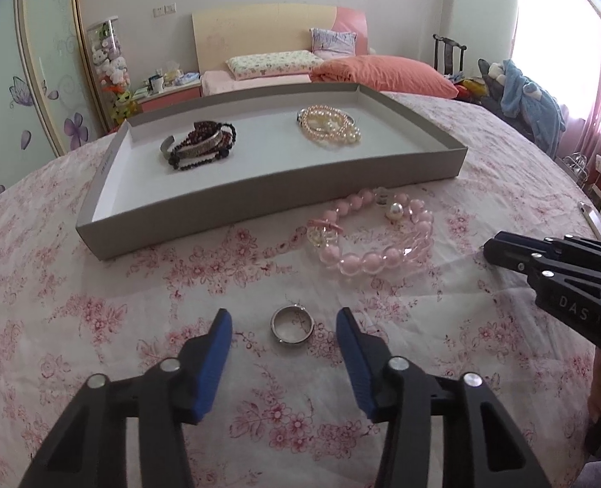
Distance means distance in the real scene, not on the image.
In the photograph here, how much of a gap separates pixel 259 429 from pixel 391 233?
0.470ft

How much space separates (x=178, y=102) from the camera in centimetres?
148.8

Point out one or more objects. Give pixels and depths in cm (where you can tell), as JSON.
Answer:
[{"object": "grey tray", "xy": [243, 195], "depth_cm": 15.4}, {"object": "silver ring", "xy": [291, 325]}]

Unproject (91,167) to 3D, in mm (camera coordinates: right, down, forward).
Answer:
(-256, -97, 235)

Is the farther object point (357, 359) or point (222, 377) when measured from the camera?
point (222, 377)

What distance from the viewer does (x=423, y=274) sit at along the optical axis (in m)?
0.15

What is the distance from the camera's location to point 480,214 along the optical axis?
0.19 metres

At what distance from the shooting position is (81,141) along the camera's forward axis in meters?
1.16

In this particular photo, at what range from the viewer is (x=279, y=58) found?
1.52 meters

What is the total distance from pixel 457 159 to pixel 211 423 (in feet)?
0.89

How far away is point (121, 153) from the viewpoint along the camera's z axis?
8.64 inches

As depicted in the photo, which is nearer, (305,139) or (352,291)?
(352,291)

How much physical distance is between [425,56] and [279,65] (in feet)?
6.39

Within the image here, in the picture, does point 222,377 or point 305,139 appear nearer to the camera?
point 222,377

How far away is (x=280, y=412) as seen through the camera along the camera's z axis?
9.8 cm

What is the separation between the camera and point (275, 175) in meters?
0.15

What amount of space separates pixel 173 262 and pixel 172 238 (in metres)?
0.02

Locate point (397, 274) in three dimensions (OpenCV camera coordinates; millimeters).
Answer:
(58, 18, 149)
